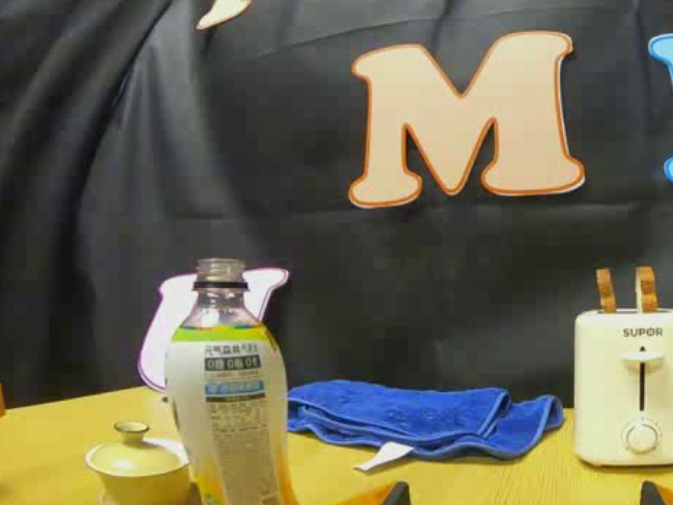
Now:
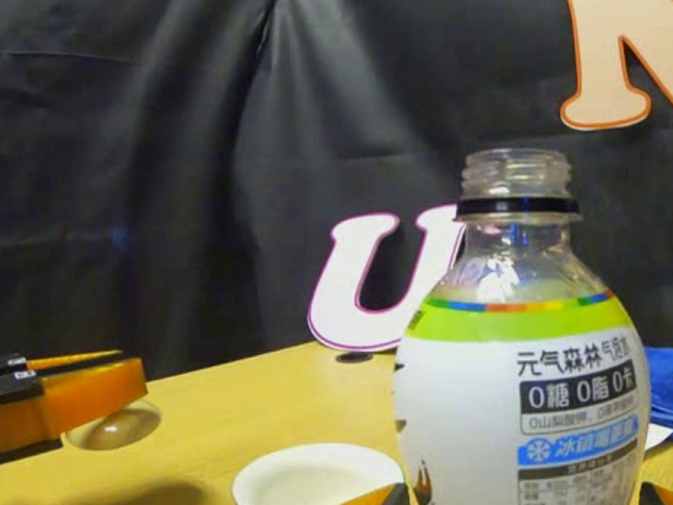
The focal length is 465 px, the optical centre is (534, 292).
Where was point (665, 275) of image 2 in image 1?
[435, 331]
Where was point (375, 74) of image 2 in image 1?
[207, 140]
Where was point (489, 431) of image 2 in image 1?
[199, 388]
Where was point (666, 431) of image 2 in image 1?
[406, 448]
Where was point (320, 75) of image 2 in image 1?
[162, 136]
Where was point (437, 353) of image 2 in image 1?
[182, 354]
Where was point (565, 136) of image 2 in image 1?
[353, 212]
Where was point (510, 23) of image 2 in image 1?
[321, 104]
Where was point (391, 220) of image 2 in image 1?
hidden
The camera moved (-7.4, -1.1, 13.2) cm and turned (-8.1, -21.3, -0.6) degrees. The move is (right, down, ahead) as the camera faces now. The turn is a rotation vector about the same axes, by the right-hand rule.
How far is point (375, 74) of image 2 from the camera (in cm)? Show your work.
Same point in image 1: (207, 140)
Lens distortion: too large to triangulate
Estimated depth ≈ 83.0 cm
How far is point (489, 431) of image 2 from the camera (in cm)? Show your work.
Same point in image 1: (199, 388)
Lens distortion: too large to triangulate
Estimated depth ≈ 9.2 cm
